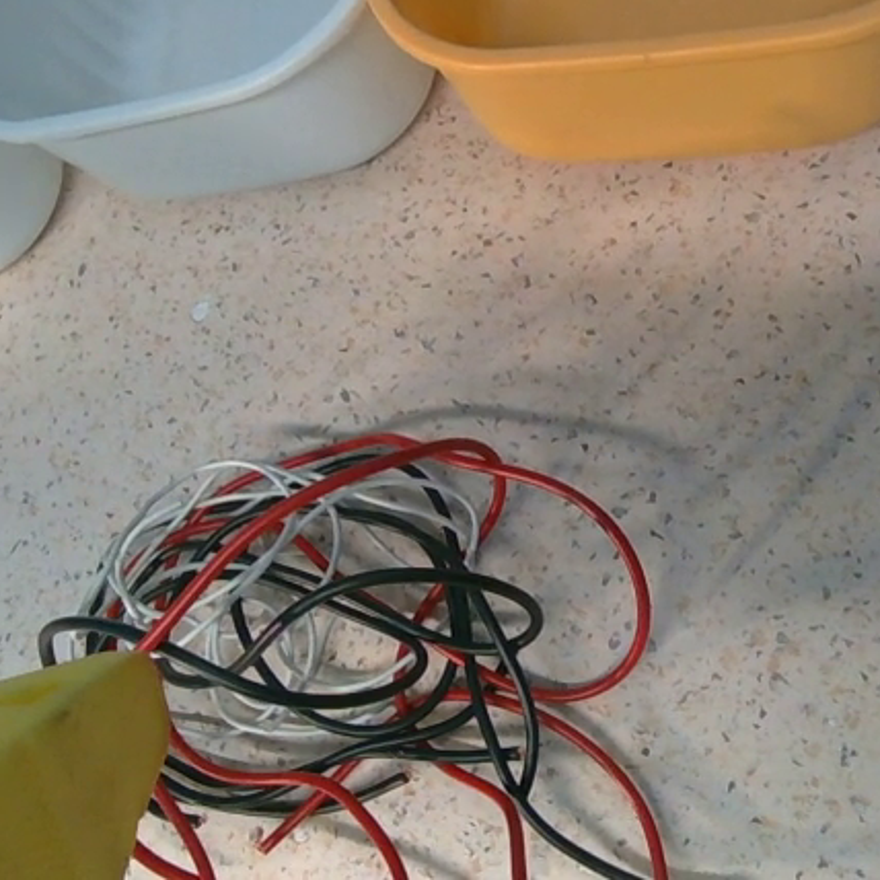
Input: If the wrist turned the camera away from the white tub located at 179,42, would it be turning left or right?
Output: right
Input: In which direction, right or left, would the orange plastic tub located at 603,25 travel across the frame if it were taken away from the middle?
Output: right
